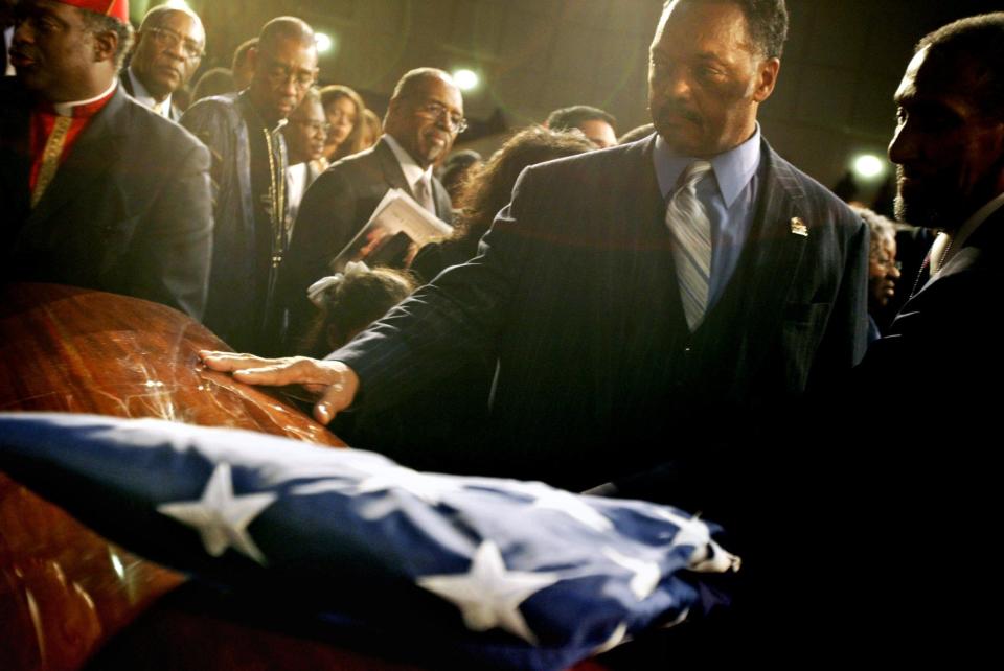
I need the width of the dark pinstripe suit jacket seen at (623, 322). [feet] -> It measures about 1.9 feet.
Need the dark pinstripe suit jacket seen at (623, 322)'s length. [feet] -> Roughly 3.3 feet at its longest.
Distance of the dark pinstripe suit jacket seen at (623, 322) from the lens in feet? -> The depth is 6.6 feet.
